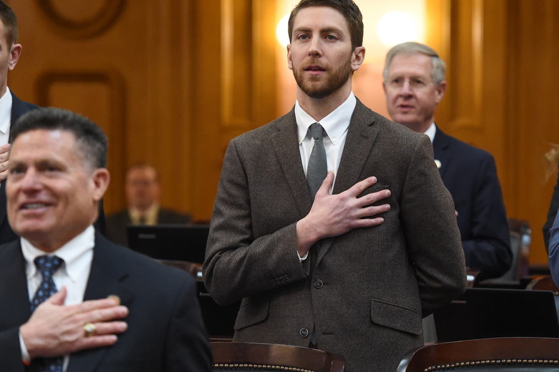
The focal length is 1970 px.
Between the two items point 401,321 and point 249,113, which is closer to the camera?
point 401,321

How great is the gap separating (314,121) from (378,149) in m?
0.25

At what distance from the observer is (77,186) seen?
12.7ft

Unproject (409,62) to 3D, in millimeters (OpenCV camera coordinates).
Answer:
(557, -534, 8459)

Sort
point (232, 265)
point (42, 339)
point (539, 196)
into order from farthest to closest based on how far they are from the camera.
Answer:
point (539, 196), point (232, 265), point (42, 339)

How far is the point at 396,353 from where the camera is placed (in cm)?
525

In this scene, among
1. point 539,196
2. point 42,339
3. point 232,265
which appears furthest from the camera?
point 539,196

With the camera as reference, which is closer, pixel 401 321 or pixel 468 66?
pixel 401 321

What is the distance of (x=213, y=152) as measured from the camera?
14998 mm

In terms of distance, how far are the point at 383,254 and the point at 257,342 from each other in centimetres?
43

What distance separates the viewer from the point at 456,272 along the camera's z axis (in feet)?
17.7

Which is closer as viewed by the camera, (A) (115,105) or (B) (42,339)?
(B) (42,339)

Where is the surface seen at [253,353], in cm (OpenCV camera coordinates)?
(-7, 42, 488)

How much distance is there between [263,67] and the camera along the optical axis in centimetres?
1486

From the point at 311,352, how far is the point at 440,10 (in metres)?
9.92

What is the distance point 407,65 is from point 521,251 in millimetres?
1884

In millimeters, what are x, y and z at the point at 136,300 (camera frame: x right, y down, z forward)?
(-279, 223, 3853)

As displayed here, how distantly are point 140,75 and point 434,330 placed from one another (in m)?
8.25

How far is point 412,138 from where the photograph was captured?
5483 millimetres

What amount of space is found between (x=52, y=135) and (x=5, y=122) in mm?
2365

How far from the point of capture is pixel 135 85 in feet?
50.1

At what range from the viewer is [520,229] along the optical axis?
10.4 meters

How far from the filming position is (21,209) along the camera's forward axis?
3819mm
